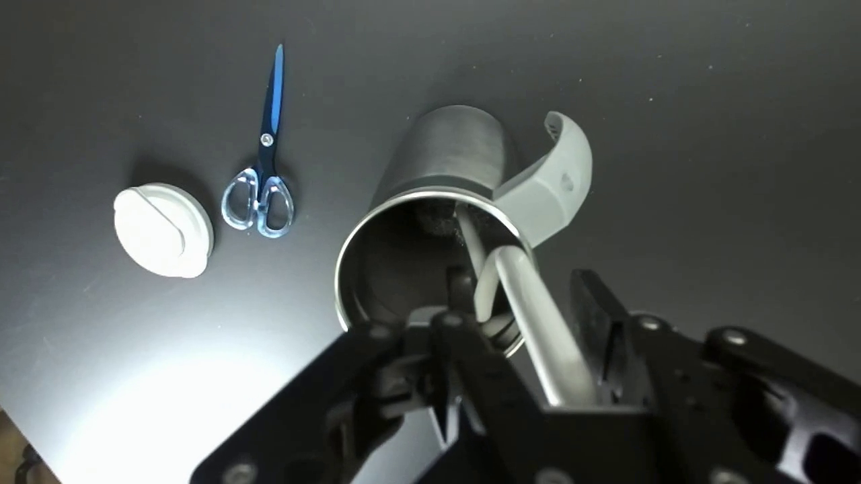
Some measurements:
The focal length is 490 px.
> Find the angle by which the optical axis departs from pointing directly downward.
~23°
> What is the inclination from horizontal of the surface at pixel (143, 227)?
~4°
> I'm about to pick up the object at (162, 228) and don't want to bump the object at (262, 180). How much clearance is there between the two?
~0.5 in
